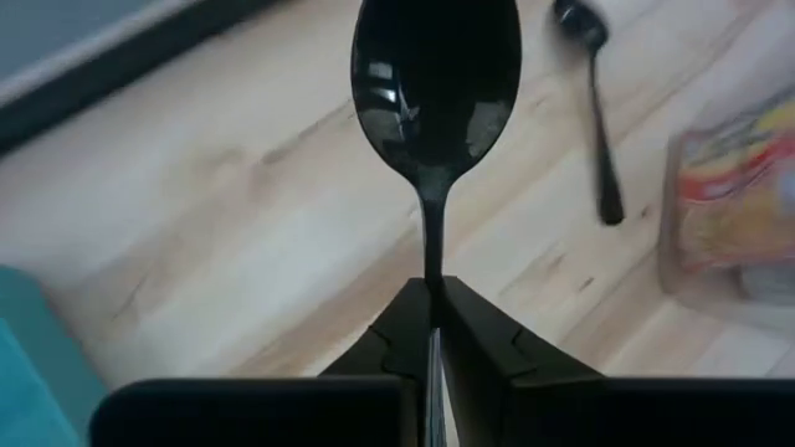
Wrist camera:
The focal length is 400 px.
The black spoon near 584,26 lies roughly 31 cm from the fingertips.
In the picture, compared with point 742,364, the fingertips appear higher.
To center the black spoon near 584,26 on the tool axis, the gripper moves 14 cm to the right and 10 cm up.
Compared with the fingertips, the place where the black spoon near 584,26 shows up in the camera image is higher.
